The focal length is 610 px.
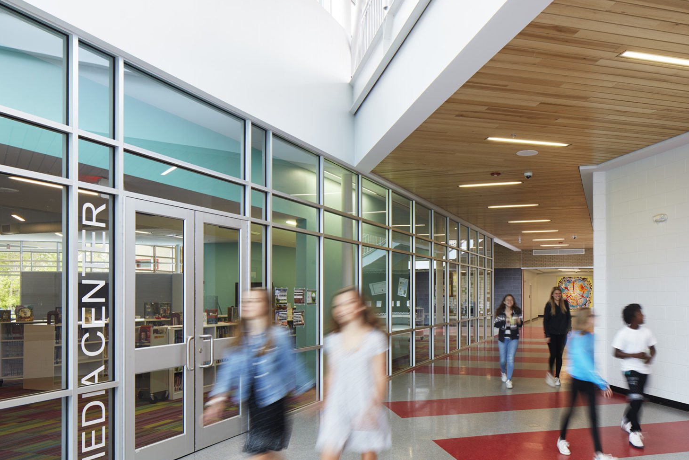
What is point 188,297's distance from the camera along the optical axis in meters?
5.64

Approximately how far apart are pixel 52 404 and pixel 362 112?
5673 mm

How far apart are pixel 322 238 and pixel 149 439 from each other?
371cm

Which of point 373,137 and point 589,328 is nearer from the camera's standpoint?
point 589,328

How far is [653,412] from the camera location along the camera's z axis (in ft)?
24.2

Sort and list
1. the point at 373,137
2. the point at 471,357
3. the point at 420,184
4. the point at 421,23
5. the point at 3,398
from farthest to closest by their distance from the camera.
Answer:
the point at 471,357
the point at 420,184
the point at 373,137
the point at 421,23
the point at 3,398

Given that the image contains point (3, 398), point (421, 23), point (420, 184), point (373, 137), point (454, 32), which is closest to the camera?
point (3, 398)

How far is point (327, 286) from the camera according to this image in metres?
8.46

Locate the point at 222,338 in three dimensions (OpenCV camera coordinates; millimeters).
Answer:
(-1195, 1058, 6087)

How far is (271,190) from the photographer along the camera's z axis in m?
7.01

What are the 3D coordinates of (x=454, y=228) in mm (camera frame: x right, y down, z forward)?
(2909, -48, 15905)

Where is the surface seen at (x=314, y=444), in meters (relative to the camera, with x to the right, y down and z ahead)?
(-0.28, 2.04, 5.91)

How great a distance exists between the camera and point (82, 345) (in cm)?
456

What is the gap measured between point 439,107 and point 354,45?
11.6 ft

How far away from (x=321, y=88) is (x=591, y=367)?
497 centimetres

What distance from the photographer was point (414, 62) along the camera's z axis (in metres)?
6.07

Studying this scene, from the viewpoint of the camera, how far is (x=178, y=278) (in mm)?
5532

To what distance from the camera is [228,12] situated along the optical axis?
613cm

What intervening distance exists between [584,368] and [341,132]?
4.94m

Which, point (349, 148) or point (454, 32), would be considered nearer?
point (454, 32)

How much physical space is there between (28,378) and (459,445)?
3746 mm

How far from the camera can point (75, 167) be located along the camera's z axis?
4.49m

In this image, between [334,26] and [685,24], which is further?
[334,26]
